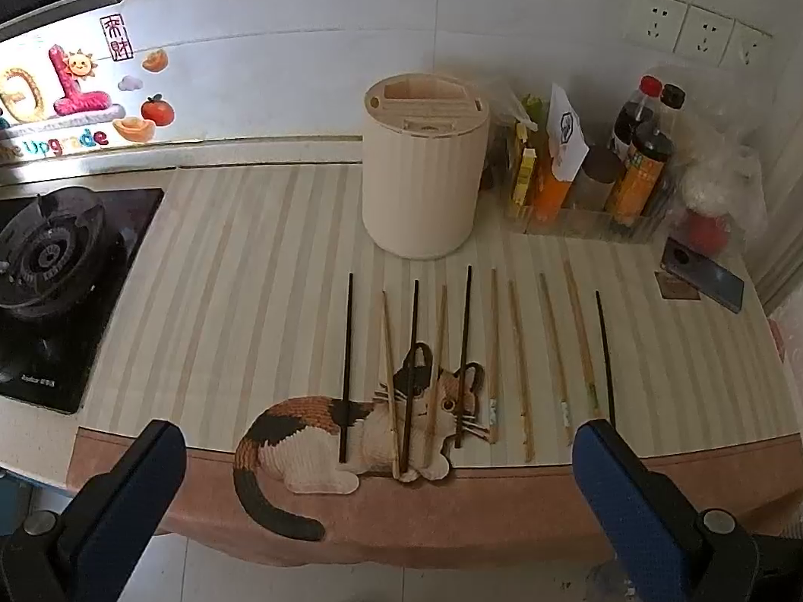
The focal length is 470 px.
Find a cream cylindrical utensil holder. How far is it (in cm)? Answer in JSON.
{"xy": [425, 166], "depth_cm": 43.8}
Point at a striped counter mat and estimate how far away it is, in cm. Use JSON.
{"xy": [254, 303], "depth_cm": 51.6}
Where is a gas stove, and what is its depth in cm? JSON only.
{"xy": [18, 288], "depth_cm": 48.9}
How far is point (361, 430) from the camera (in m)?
0.434
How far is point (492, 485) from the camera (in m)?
0.404
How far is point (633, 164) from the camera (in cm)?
48.8
